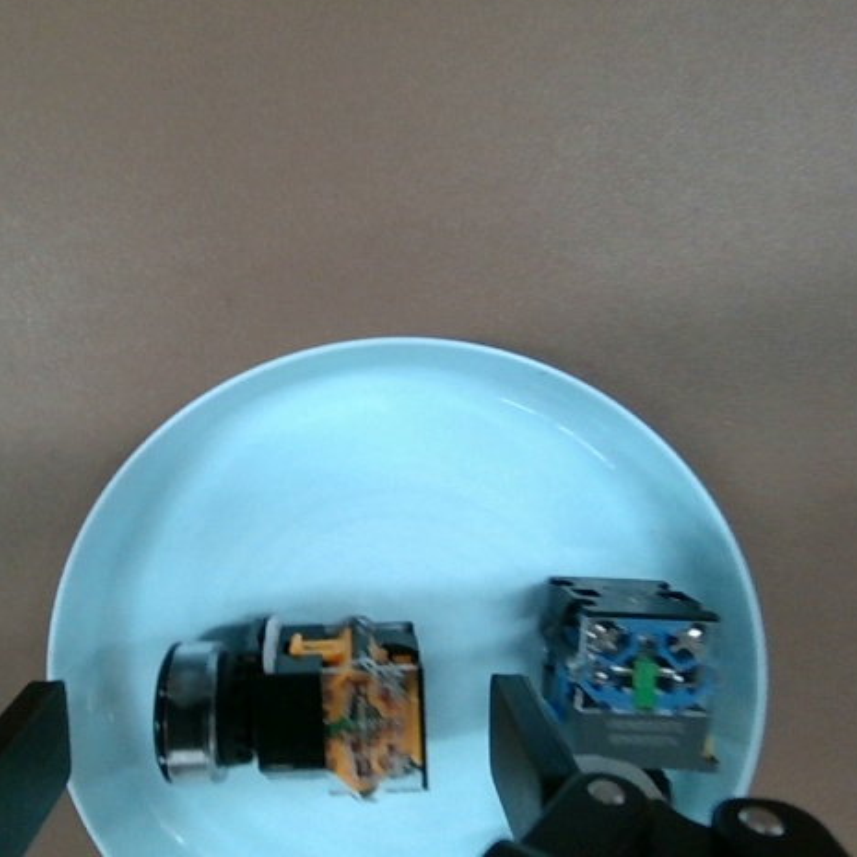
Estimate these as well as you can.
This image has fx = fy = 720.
In the camera image, which way does the gripper travel when it goes straight from the blue-and-green switch at 629,671 over to the orange switch at 295,704: right or left?
left
Looking through the camera, which side of the orange switch at 295,704 does the blue-and-green switch at 629,671 sit on, right or left?
right
